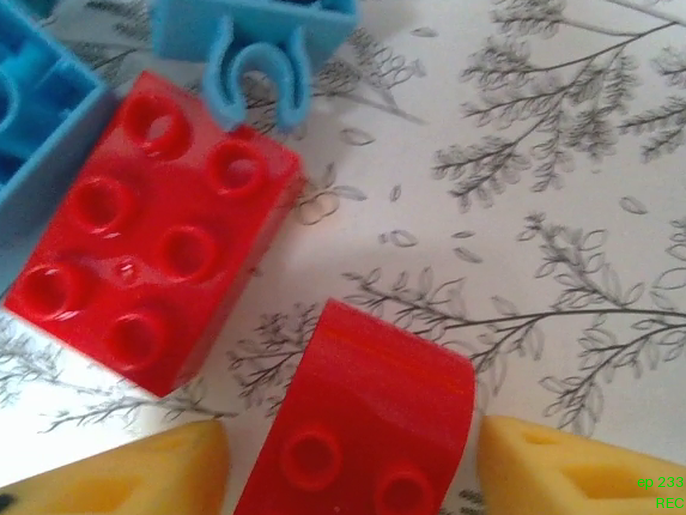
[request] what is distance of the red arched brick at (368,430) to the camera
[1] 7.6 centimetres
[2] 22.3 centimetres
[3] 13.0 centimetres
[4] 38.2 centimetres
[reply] [1]
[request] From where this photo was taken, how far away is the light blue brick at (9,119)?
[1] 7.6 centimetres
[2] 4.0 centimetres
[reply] [1]
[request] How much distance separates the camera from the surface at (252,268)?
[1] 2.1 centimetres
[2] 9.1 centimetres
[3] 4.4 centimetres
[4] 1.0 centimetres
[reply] [2]
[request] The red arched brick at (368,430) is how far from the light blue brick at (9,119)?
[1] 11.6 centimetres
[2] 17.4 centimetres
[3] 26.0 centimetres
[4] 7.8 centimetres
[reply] [4]
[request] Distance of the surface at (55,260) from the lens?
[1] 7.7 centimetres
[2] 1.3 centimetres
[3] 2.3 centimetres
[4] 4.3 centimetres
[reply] [1]
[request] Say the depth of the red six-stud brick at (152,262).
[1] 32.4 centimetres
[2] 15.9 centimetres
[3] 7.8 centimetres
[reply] [3]
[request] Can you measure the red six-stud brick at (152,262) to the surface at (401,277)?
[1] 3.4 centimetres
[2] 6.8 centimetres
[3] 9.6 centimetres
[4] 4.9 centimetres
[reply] [4]
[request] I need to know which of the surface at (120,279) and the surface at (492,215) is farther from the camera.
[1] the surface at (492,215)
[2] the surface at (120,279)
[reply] [1]
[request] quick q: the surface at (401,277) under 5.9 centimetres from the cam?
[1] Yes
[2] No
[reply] [2]
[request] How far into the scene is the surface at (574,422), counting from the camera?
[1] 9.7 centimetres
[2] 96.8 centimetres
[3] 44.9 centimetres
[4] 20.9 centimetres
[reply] [1]
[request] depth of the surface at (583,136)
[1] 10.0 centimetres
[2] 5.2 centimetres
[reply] [1]
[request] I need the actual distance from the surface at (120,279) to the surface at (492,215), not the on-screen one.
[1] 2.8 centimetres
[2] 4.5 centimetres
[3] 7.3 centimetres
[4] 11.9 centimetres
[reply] [3]
